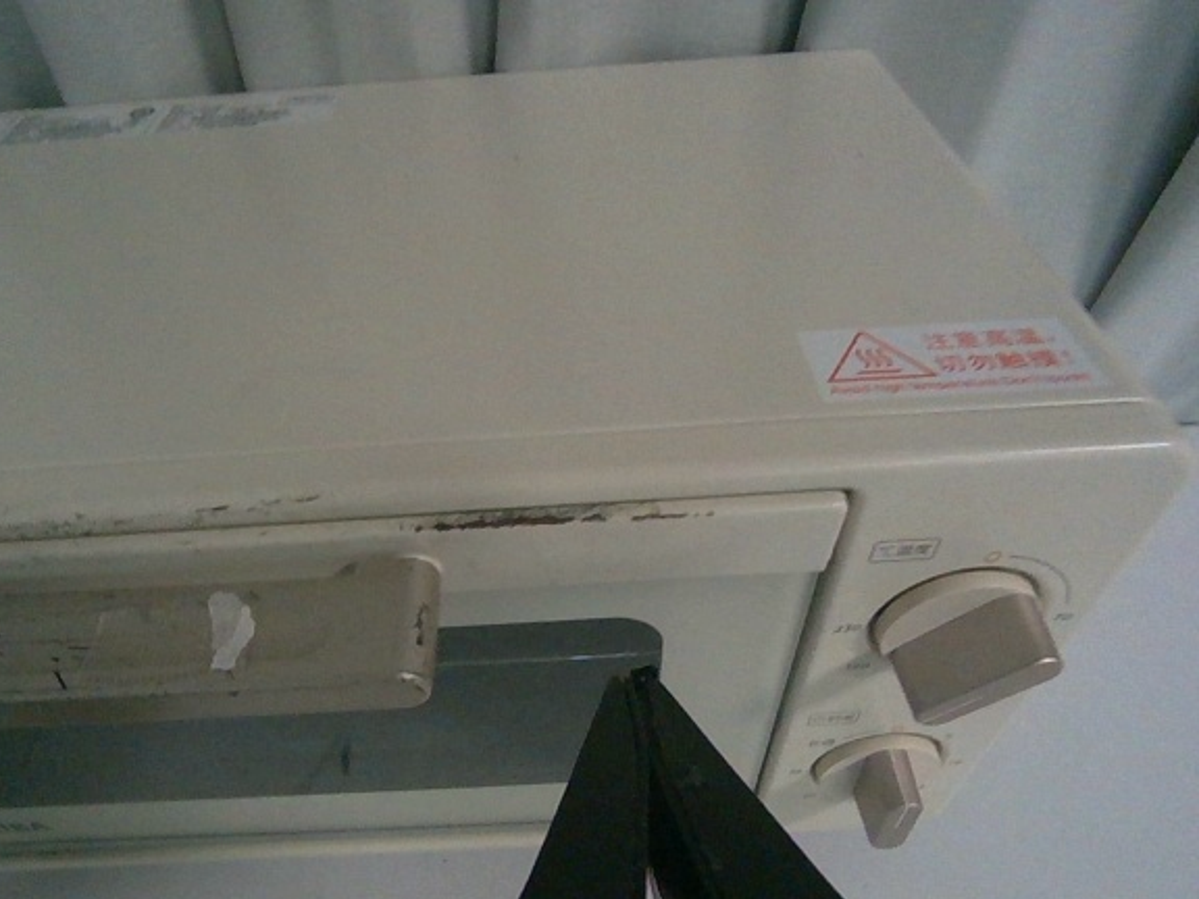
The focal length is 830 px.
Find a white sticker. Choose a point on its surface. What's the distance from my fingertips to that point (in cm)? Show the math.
Where the fingertips would meet: pixel (598, 695), depth ~ 10.0 cm
White sticker: pixel (950, 361), depth ~ 16.2 cm
Forward = object depth - fingertip depth = 16.2 - 10.0 = 6.2 cm
Right of the fingertips ~ 7.4 cm
Down from the fingertips ~ -5.2 cm
Distance = sqrt(forward**2 + right**2 + down**2) = sqrt(6.2**2 + 7.4**2 + (-5.2)**2) = 11.0 cm
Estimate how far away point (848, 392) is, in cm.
15.7
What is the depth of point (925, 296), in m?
0.177
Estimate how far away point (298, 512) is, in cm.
14.9
